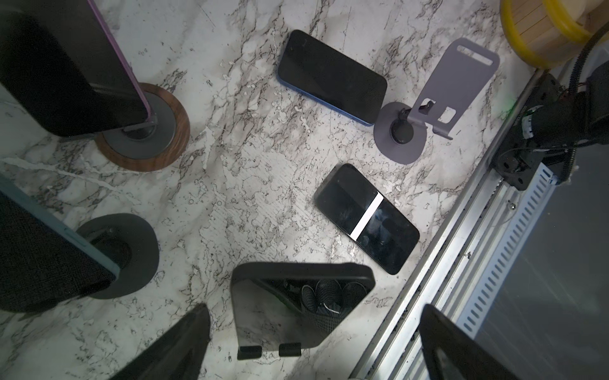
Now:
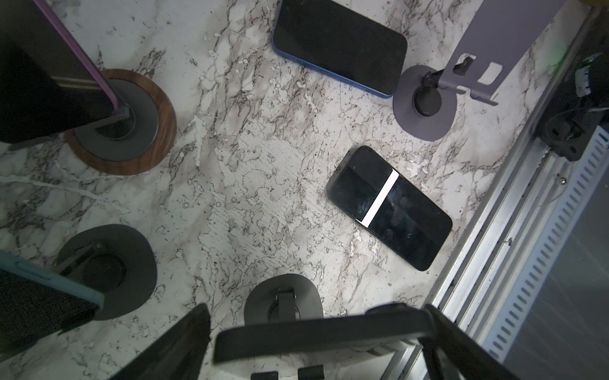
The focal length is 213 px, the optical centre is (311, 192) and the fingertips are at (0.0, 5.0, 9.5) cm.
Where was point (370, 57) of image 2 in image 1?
[357, 92]
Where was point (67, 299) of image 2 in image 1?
[92, 267]
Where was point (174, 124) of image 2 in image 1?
[188, 132]
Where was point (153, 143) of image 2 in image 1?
[169, 147]
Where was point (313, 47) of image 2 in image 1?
[310, 80]
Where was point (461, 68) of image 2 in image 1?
[425, 109]
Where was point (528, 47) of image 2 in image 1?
[477, 97]
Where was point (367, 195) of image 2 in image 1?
[348, 205]
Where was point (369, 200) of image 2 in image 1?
[350, 210]
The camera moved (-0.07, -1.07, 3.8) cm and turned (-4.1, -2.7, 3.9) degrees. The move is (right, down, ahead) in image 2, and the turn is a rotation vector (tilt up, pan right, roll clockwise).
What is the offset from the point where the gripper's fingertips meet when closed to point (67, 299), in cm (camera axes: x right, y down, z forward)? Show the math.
Match in image 1: (92, 267)
Lens distortion: small
Without the rotation = (92, 267) rotated by (4.1, 2.7, -3.9) degrees = (121, 261)
Disparity in x = 121 − 67 = 54 px
Pixels from centre = 121 − 311 = -190 px
Depth = (focal length × move right − pixels from centre × move ahead) ÷ disparity = (213 × (-0.07) − (-190) × 3.8) ÷ 54 = (-14.91 − (-722)) ÷ 54 = 707.09 ÷ 54 = 13.1 cm
Right of the camera ≈ -15.0 cm
Down from the camera ≈ 6.1 cm
From the fingertips = (right, down, depth) − fingertips = (-15.0, 6.1, 13.1) − (0.0, 5.0, 9.5) = (-15.0, 1.1, 3.6) cm
Between the fingers? no
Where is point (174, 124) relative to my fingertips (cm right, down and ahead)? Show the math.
Match in image 1: (188, 132)
Lens distortion: small
Without the rotation = (188, 132) rotated by (4.1, 2.7, -3.9) degrees = (194, 125)
Disparity in x = 194 − 174 = 20 px
Pixels from centre = 194 − 311 = -117 px
Depth = (focal length × move right − pixels from centre × move ahead) ÷ disparity = (213 × (-0.07) − (-117) × 3.8) ÷ 20 = (-14.91 − (-444.6)) ÷ 20 = 429.69 ÷ 20 = 21.5 cm
Right of the camera ≈ -13.8 cm
Down from the camera ≈ -6.5 cm
From the fingertips = (right, down, depth) − fingertips = (-13.8, -6.5, 21.5) − (0.0, 5.0, 9.5) = (-13.8, -11.5, 12.0) cm
Between the fingers? no
